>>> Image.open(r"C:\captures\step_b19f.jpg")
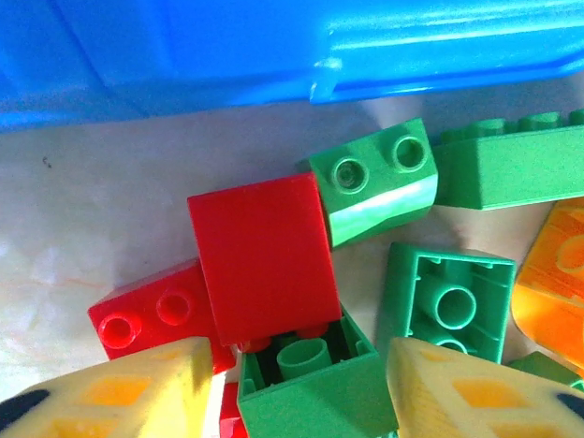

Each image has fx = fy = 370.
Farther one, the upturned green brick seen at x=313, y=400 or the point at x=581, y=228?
the point at x=581, y=228

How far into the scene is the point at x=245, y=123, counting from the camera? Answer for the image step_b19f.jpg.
4.6 in

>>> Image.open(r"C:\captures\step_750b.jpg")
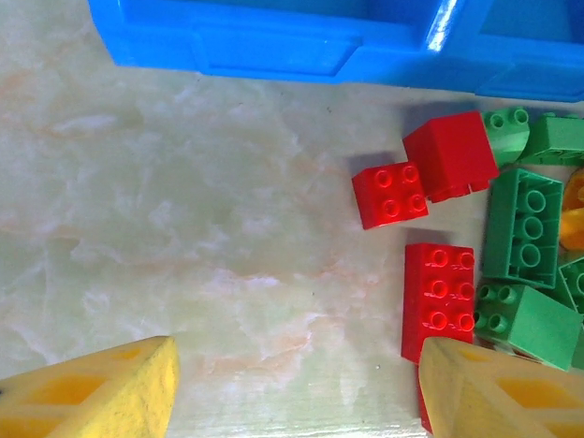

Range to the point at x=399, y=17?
7.4 in

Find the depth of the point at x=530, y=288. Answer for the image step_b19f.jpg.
4.8 in

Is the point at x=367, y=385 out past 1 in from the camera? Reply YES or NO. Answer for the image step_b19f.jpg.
YES

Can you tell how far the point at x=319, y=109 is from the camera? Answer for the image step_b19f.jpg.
4.7 in

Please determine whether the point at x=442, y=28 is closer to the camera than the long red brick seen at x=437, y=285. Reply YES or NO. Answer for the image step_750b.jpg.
YES

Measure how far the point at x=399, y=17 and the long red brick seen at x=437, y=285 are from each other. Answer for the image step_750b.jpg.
5.6 in

